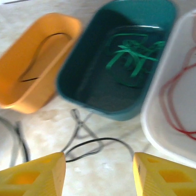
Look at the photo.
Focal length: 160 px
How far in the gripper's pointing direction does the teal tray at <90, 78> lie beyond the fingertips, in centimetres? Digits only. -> 25.8
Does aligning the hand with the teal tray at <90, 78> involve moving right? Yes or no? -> no
